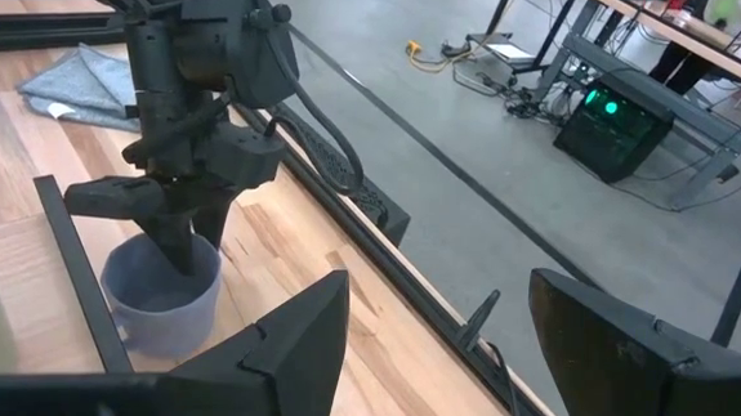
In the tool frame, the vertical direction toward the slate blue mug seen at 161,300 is down.
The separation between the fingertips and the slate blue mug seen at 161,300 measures 38.8 cm.
